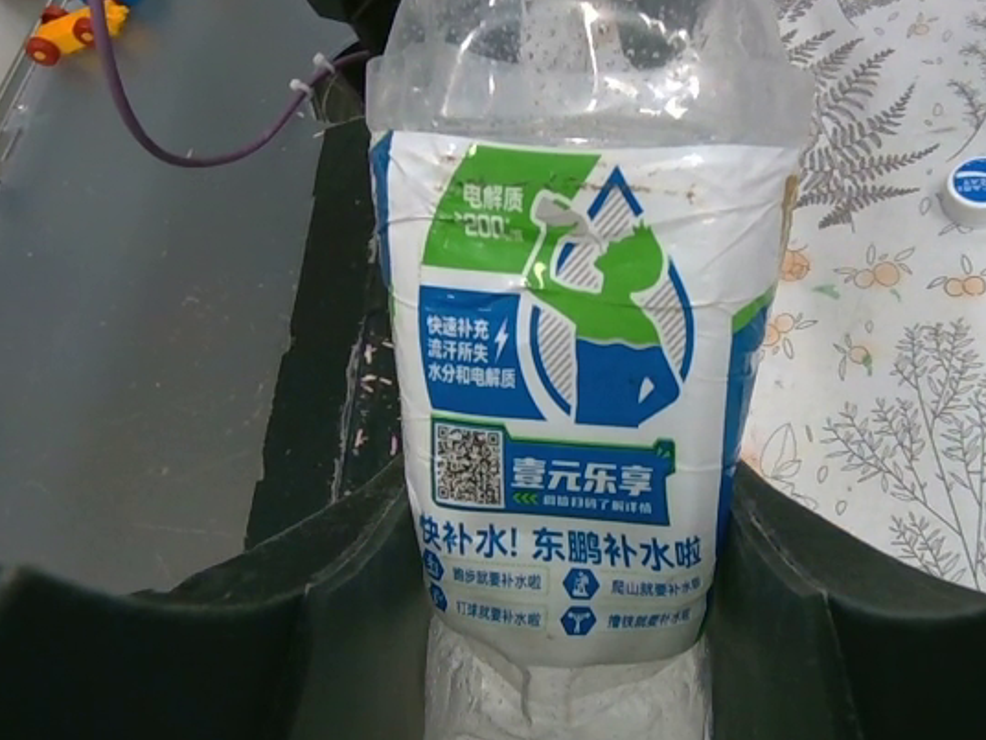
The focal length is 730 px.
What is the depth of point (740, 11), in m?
0.09
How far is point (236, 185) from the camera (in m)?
0.54
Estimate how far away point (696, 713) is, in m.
0.11
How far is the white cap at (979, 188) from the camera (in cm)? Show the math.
Real size ~ 3.1 cm
Endpoints: (979, 157), (979, 225)
Size in pixels = 225 - 157 = 68 px
Depth = focal length * real size / size in pixels = 730 * 3.1 / 68 = 33.3 cm
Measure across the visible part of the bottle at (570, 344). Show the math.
Real size ~ 4.7 cm
Endpoints: (396, 344), (758, 344)
Size in pixels = 758 - 396 = 362 px
